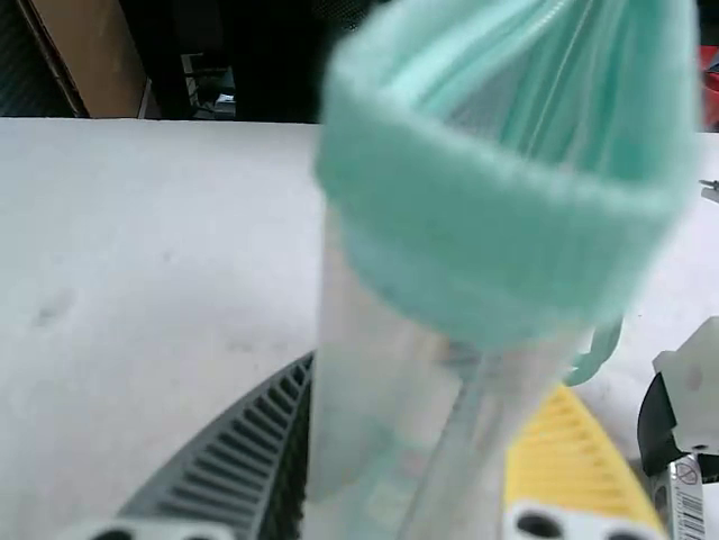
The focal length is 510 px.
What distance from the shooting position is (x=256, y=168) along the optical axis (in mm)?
401

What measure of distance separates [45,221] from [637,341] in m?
0.388

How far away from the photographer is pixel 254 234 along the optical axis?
13.65 inches

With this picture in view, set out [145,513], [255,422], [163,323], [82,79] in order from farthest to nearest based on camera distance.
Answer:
1. [82,79]
2. [163,323]
3. [255,422]
4. [145,513]

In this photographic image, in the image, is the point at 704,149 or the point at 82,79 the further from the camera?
the point at 82,79

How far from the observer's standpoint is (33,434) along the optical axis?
243mm

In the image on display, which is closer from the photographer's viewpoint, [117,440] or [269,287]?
[117,440]

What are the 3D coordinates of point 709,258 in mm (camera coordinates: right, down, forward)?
(244, -6, 355)

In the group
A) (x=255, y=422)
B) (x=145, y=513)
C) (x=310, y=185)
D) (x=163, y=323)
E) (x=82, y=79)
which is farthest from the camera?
(x=82, y=79)

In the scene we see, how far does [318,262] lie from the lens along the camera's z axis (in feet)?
1.089

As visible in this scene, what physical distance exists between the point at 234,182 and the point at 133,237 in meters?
0.085

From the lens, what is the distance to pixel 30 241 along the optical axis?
333 millimetres

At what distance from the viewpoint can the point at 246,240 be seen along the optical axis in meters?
0.343

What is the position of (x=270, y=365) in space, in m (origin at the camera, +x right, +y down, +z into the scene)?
(-0.048, 0.053, 0.275)

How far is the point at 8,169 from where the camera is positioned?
0.385 metres

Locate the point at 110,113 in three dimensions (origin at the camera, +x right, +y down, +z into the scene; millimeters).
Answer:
(-538, -332, 1104)

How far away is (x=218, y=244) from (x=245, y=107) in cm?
38.6

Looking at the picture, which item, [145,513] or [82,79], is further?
[82,79]

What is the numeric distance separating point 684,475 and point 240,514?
9.35 inches

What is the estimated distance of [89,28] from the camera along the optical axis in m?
1.041

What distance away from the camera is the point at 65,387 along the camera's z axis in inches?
10.27

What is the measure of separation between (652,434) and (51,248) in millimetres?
358

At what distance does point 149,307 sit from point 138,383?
0.051m
